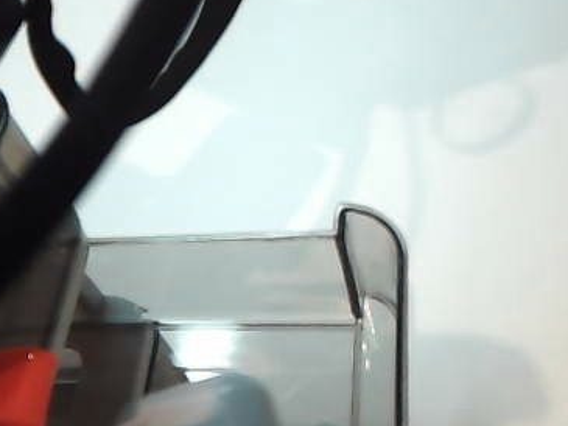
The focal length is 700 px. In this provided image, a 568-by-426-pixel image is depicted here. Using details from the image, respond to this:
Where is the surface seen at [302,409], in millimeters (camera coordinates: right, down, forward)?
(6, 68, 240)

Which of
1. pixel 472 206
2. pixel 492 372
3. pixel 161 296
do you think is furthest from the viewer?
pixel 472 206

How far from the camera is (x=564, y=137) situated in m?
0.291

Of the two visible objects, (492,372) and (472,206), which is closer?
(492,372)

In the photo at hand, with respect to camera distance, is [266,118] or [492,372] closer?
[492,372]

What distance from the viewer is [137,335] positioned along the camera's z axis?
8.07 inches

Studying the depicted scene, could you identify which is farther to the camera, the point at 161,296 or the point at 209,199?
the point at 209,199

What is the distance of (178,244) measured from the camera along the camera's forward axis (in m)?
0.176

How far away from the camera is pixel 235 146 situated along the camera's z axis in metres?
0.325

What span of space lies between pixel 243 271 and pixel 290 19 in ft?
0.722

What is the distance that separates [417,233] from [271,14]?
0.530ft

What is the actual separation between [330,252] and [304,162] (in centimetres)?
14.0

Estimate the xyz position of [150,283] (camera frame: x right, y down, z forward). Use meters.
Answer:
(-0.037, 0.019, 0.191)

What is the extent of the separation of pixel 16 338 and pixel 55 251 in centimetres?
2.2

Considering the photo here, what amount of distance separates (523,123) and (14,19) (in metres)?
0.241

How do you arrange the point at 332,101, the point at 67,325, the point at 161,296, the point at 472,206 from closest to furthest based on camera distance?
the point at 67,325
the point at 161,296
the point at 472,206
the point at 332,101

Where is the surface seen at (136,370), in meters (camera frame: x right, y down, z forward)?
(-0.043, 0.046, 0.203)

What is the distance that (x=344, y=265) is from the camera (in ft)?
0.575

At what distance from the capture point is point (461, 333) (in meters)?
0.249

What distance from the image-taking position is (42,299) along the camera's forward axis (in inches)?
6.18

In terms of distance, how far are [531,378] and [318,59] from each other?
183 mm

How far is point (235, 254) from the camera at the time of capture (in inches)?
7.02

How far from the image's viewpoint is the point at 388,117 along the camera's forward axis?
317 millimetres
